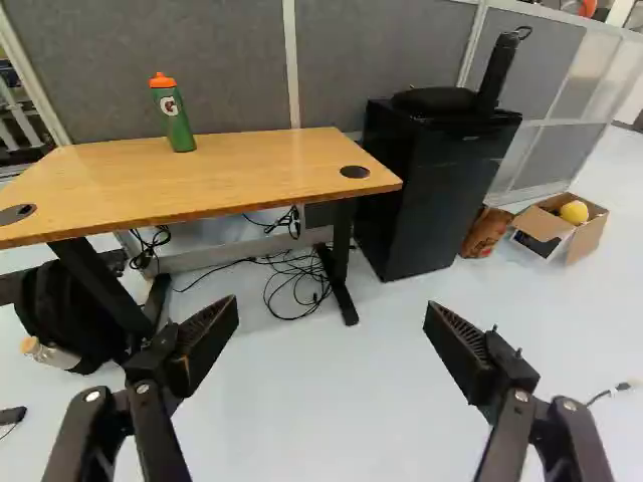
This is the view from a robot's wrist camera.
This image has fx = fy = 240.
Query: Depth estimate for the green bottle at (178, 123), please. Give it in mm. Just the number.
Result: 732
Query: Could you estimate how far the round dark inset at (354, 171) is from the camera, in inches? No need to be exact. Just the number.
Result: 28
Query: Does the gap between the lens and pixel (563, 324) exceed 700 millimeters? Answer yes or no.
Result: Yes.
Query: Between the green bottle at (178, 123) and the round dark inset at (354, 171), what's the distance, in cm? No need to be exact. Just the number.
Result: 56
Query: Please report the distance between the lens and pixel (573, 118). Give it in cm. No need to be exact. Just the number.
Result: 157
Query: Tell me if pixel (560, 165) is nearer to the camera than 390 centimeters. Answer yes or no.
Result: Yes.
